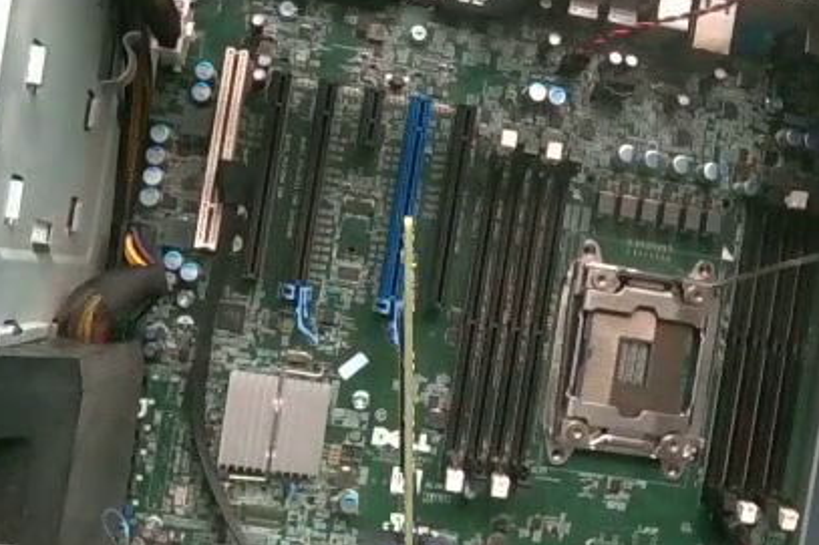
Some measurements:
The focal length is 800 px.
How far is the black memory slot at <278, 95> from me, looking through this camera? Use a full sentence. The camera is separated from the black memory slot at <278, 95> by 33.9 cm.
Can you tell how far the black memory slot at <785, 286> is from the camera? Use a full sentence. The distance from the camera to the black memory slot at <785, 286> is 37.0 cm.
